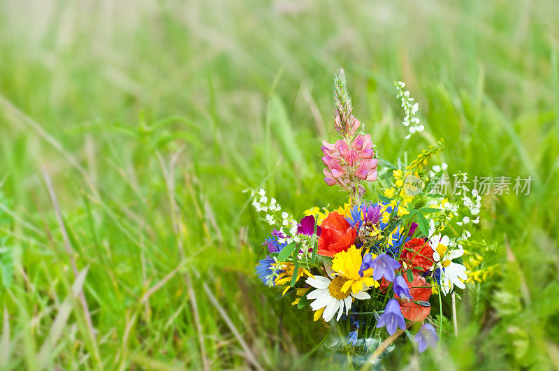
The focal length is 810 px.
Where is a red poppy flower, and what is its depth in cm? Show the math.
Location: (417, 295)
Edge pixels: (414, 321), (418, 274)
Size in pixels = sqrt((418 - 414)**2 + (321 - 274)**2) = 47 px
True size ~ 3.4 cm
Distance = focal length * true size / size in pixels = 810 * 3.4 / 47 = 58.6 cm
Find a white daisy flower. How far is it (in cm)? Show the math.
Location: (331, 297)
Edge pixels: (307, 293), (369, 298)
Size in pixels = sqrt((369 - 307)**2 + (298 - 293)**2) = 62 px
True size ~ 4.4 cm
Distance = focal length * true size / size in pixels = 810 * 4.4 / 62 = 57.5 cm
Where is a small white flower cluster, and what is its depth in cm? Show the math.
Location: (468, 205)
Edge pixels: (460, 247), (467, 174)
Size in pixels = sqrt((467 - 460)**2 + (247 - 174)**2) = 73 px
True size ~ 5.4 cm
Distance = focal length * true size / size in pixels = 810 * 5.4 / 73 = 59.9 cm
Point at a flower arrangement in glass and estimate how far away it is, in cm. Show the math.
Location: (372, 241)
Edge pixels: (361, 358), (395, 84)
Size in pixels = sqrt((395 - 361)**2 + (358 - 84)**2) = 276 px
True size ~ 19.9 cm
Distance = focal length * true size / size in pixels = 810 * 19.9 / 276 = 58.4 cm
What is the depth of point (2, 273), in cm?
83.6
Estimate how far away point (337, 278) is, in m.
0.577
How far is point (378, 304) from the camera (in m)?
0.591
